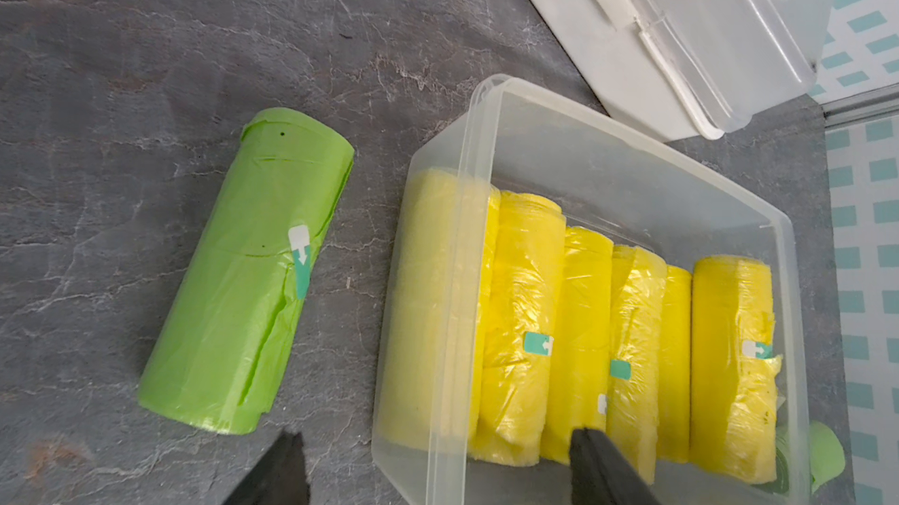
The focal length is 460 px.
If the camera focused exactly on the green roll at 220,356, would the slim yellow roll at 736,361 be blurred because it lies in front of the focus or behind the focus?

Behind the focus.

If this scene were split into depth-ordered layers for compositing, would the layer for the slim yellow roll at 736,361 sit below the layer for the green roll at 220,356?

Yes.

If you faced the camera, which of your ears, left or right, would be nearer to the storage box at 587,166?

Left.

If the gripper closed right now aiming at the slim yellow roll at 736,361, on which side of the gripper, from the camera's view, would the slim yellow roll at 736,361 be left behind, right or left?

Right.

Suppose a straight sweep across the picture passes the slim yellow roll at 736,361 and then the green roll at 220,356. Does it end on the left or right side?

Left.

